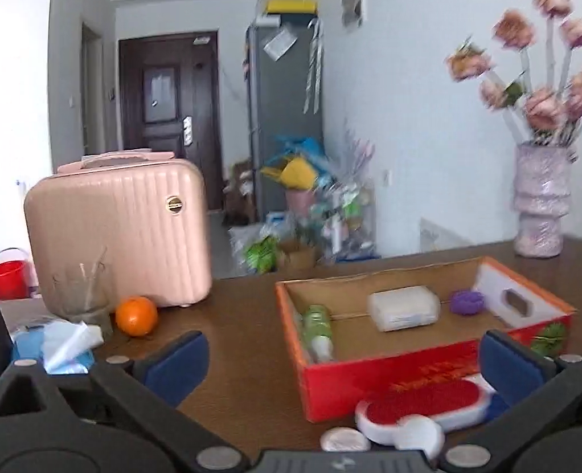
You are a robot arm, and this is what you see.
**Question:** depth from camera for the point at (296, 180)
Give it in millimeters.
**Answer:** Somewhere near 2867 mm.

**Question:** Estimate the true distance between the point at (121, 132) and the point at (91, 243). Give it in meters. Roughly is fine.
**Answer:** Just about 4.43 m.

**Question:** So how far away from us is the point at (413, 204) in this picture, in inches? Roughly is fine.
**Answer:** Maybe 74 in.

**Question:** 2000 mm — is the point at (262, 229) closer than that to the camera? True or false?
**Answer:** False

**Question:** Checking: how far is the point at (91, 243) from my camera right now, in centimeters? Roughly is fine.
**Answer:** Approximately 61 cm.

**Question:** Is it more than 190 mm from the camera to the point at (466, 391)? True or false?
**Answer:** True

